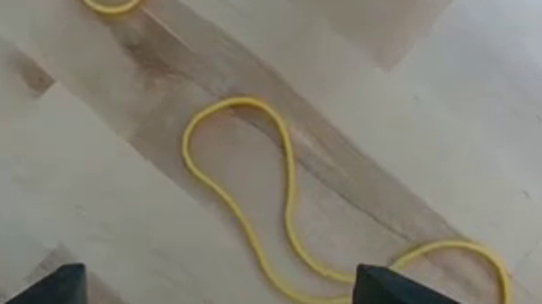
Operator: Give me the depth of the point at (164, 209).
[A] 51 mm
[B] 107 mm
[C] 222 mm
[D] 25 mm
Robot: C
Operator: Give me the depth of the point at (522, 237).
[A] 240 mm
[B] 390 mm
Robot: A
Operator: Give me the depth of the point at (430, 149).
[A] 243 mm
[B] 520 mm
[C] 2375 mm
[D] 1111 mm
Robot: A
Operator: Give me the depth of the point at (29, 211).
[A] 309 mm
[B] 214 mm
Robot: B
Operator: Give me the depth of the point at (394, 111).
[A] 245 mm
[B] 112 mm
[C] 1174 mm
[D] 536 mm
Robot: A
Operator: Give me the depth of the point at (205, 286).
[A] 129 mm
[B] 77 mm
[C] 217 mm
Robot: C
